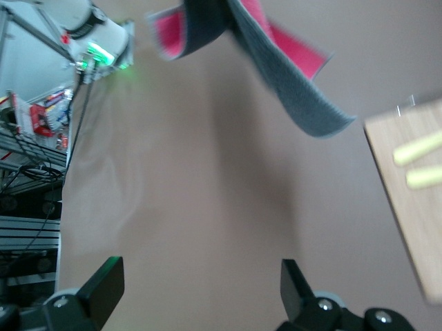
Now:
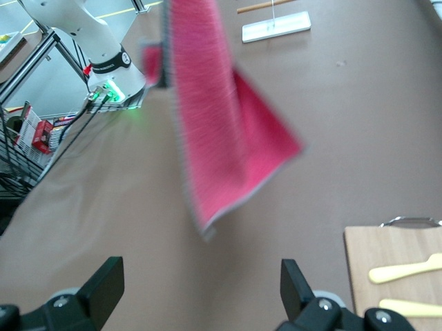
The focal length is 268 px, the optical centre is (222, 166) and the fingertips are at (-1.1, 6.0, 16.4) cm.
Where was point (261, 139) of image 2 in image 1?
[289, 60]
